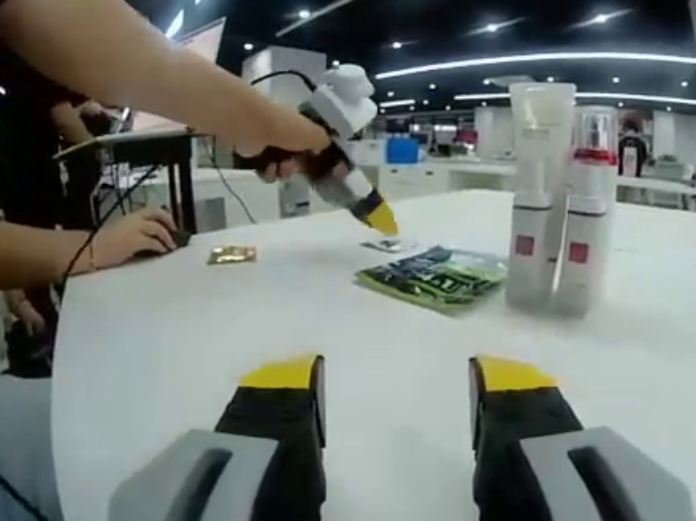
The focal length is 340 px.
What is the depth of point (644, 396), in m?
0.13
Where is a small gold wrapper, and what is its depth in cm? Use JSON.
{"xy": [225, 254], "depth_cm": 38.8}
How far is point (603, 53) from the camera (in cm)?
369.9
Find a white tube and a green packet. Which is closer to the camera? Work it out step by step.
White tube: pixel (543, 106), depth ≈ 25.5 cm
Green packet: pixel (441, 277), depth ≈ 32.0 cm
Depths: 25.5 < 32.0
Answer: white tube
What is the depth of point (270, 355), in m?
0.19
